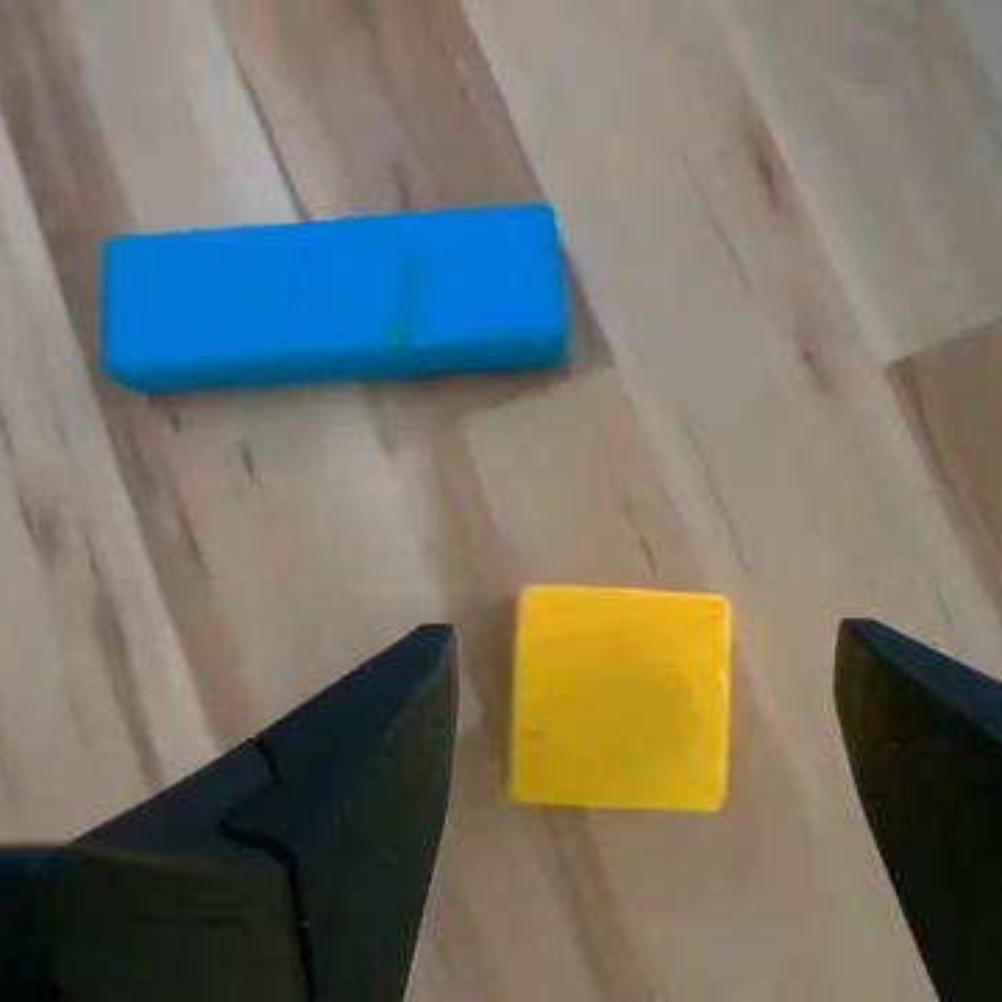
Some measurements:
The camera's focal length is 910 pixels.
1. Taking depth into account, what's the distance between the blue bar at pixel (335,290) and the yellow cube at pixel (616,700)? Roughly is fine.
8 cm
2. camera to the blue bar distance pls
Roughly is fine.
15 cm
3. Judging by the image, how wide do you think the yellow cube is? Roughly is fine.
3 cm
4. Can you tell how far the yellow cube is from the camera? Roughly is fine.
14 cm
